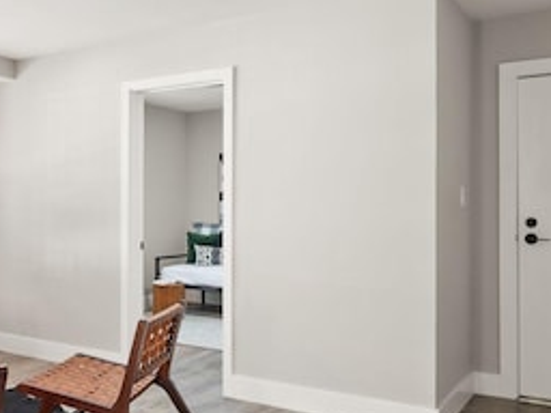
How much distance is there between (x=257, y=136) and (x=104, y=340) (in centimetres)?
197

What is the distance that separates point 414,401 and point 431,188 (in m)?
1.15

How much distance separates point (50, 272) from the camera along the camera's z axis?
5.18m

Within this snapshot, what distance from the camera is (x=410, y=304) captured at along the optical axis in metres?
3.86

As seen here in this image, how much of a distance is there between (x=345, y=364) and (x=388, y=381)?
252 millimetres

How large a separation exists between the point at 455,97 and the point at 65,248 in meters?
2.96

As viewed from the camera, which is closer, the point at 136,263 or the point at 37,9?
the point at 37,9

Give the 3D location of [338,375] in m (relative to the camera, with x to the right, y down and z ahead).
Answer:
(0.34, 0.97, 4.06)

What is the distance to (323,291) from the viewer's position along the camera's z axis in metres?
4.09

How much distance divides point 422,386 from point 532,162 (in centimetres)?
163

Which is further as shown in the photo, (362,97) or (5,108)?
(5,108)

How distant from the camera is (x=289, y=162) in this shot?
417 cm

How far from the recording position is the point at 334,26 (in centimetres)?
405

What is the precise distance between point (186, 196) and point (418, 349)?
5585 millimetres

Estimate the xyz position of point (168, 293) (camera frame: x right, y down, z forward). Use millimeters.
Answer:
(-1081, 872, 6725)

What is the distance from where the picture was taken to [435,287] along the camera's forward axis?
3815 millimetres

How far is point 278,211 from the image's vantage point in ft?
13.8

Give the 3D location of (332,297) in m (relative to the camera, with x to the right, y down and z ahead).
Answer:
(0.31, 0.53, 4.07)

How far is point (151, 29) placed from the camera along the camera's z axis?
4547 mm

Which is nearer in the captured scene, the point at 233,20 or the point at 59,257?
the point at 233,20

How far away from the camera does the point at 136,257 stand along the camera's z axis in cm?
491
